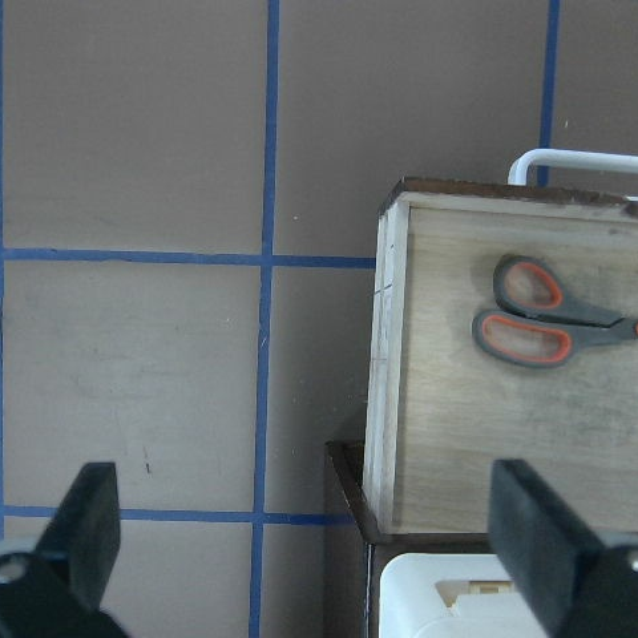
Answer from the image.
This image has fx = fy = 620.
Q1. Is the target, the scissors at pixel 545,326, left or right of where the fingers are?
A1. right

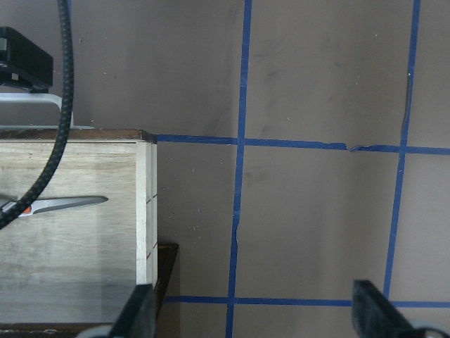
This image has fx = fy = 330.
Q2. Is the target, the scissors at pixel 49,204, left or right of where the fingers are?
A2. left

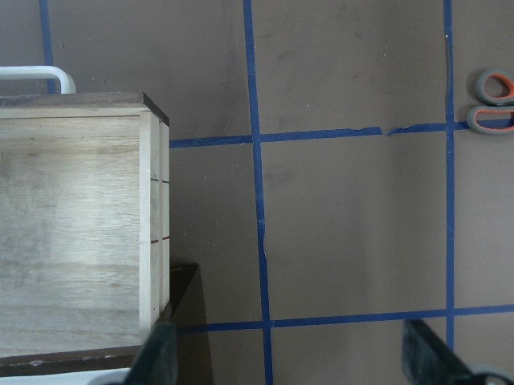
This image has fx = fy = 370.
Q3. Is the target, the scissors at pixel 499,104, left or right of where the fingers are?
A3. right

